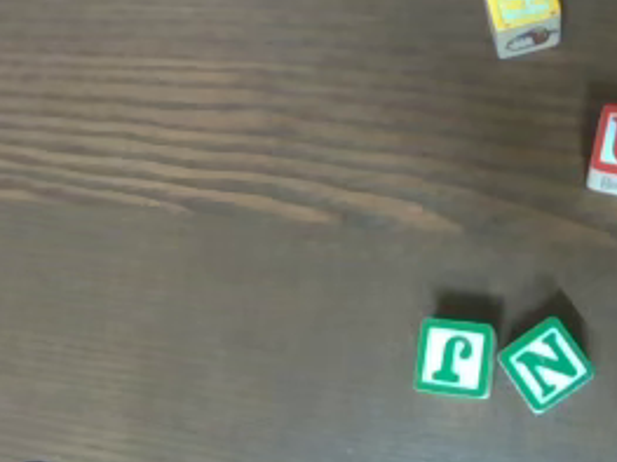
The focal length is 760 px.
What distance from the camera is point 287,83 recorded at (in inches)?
15.42

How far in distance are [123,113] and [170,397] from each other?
14.9cm

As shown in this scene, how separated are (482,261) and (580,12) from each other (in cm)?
13.1

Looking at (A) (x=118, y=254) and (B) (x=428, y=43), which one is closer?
(B) (x=428, y=43)

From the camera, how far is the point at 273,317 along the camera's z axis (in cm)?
36.7

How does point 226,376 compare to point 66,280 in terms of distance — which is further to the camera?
point 66,280

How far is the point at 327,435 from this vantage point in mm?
347

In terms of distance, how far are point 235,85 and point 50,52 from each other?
11.0 centimetres

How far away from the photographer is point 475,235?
346 millimetres

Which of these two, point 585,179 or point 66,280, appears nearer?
point 585,179

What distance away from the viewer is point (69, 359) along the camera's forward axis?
15.50 inches

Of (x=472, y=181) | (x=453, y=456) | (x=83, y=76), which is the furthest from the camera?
(x=83, y=76)

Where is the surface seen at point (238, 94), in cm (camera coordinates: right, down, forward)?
(-3.4, -6.9, 39.8)

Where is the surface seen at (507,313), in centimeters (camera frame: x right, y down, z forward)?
(9.0, 3.7, 33.5)

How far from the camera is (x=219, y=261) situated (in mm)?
382

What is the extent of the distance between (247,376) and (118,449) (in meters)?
0.071

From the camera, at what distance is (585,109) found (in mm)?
344

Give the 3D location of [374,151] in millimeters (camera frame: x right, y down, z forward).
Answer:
(33, -39, 370)

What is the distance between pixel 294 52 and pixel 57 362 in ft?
0.633

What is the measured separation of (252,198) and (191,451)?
0.123 m

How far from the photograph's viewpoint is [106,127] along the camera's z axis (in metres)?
0.417

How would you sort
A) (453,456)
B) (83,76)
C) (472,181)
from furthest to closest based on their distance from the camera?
(83,76), (472,181), (453,456)

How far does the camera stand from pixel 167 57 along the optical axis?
0.415 meters
